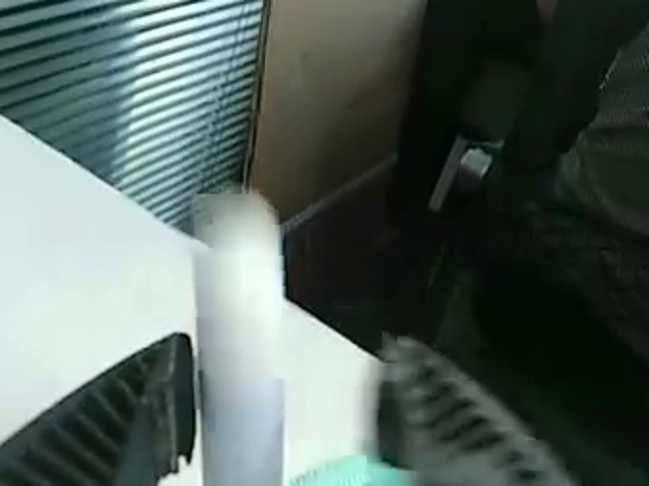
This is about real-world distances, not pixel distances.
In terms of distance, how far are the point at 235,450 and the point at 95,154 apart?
935 mm

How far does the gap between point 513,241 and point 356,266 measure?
730mm

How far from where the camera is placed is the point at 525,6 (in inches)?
59.98

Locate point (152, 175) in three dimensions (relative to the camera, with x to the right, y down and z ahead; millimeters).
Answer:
(-226, -88, 1123)

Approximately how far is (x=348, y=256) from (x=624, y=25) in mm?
868

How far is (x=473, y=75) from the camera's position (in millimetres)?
1651

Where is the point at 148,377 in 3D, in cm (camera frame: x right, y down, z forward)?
(-2.5, 1.9, 12.1)

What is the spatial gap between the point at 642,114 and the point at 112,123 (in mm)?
583

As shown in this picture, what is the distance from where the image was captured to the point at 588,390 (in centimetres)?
87.7

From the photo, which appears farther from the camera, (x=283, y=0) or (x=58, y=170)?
(x=283, y=0)

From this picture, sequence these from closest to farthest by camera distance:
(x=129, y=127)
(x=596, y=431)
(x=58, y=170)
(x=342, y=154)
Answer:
(x=58, y=170) < (x=596, y=431) < (x=129, y=127) < (x=342, y=154)

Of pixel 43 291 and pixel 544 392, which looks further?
pixel 544 392

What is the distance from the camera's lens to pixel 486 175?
90.1cm

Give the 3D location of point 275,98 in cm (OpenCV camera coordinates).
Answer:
(-6.7, -19.7, 117.9)

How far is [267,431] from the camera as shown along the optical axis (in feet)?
0.44

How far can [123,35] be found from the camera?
97.3 centimetres

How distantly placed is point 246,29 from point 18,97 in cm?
35.6

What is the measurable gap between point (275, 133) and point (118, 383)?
3.657 ft

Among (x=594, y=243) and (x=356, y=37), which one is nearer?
(x=594, y=243)

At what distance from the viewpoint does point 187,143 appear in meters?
1.15

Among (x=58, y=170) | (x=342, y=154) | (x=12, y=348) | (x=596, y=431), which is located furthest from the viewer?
(x=342, y=154)

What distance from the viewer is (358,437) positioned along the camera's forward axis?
0.46m

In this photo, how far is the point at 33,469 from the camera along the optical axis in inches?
3.89
